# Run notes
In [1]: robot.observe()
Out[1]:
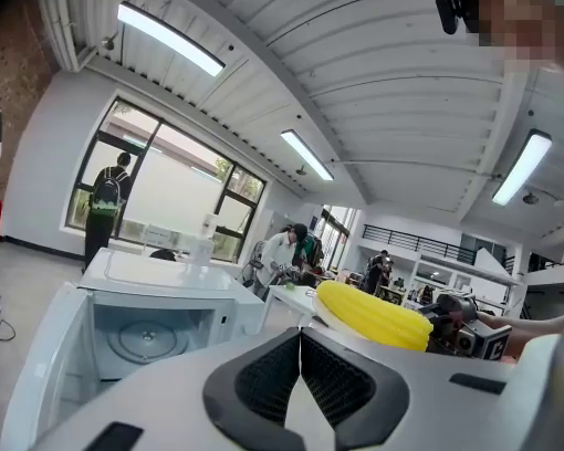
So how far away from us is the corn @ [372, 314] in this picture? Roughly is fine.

About 17 centimetres from the camera.

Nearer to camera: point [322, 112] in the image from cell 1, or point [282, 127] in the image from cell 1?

I'd say point [322, 112] in the image from cell 1.

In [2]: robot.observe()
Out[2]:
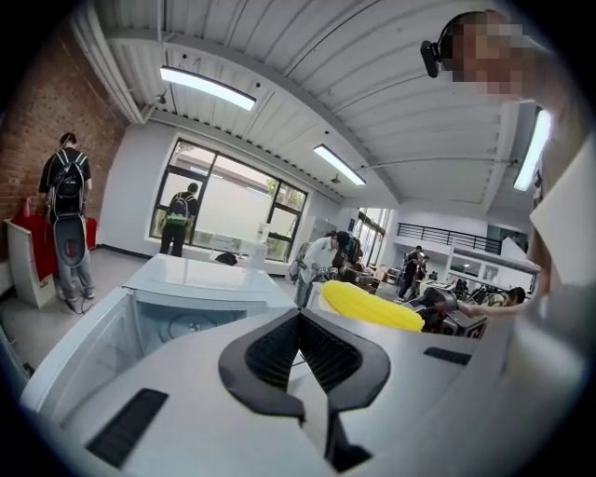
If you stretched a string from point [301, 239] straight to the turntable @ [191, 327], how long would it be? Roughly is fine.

The distance is about 362 centimetres.

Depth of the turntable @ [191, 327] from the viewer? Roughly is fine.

I'd say 38 centimetres.

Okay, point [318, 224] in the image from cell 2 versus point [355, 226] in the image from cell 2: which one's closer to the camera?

Point [318, 224] in the image from cell 2 is in front.

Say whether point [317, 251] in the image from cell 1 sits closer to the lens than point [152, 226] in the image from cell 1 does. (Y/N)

N.

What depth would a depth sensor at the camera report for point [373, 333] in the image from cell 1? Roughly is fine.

Estimated at 15 centimetres.

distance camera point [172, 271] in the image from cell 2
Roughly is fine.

Point [172, 271] in the image from cell 2 sits about 34 centimetres away.

